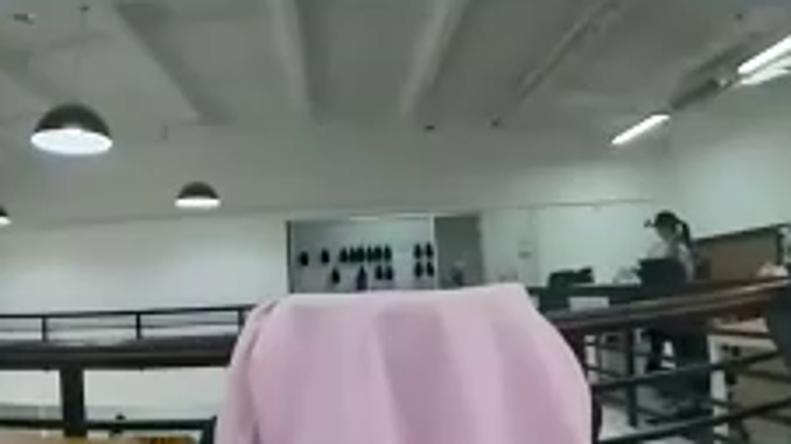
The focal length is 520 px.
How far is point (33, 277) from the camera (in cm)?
582.0
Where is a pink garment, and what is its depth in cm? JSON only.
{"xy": [407, 386], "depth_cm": 52.9}
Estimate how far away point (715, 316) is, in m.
1.554
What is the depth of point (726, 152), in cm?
585.7
